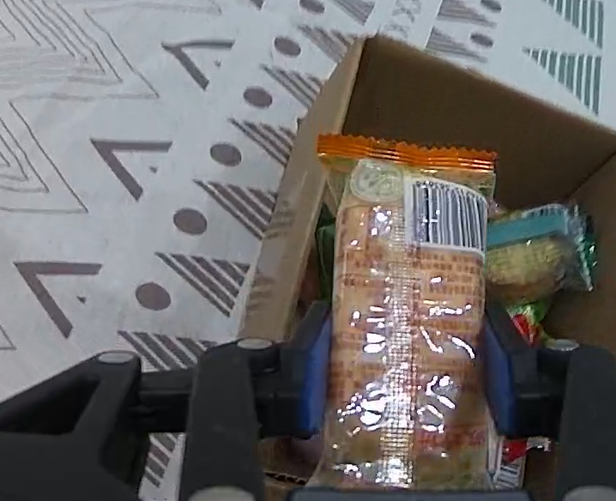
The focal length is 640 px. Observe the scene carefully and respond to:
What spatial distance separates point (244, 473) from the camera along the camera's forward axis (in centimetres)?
7.2

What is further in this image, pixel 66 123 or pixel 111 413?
pixel 66 123

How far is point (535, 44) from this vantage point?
460 millimetres

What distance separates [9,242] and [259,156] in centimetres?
14.8

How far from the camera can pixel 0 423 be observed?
82mm

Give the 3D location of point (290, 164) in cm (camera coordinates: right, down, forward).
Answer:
(-0.9, -4.5, 33.1)

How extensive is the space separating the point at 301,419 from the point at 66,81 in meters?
0.313

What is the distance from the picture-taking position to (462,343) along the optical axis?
0.454ft

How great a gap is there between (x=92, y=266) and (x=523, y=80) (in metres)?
0.323

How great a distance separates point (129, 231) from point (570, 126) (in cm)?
23.1

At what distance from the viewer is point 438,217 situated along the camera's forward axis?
0.151m

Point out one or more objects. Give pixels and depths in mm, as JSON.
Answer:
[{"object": "orange cracker packet", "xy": [409, 280], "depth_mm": 144}, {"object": "bedspread", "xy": [32, 74], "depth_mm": 351}]

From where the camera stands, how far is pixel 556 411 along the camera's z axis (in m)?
0.098

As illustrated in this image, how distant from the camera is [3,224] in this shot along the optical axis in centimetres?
30.9

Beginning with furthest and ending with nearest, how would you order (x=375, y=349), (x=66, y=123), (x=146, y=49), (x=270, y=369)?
1. (x=146, y=49)
2. (x=66, y=123)
3. (x=375, y=349)
4. (x=270, y=369)

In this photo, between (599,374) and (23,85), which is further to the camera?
(23,85)

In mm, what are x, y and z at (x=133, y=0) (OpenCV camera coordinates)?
(-121, -161, 391)

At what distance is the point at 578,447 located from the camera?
7.1 centimetres
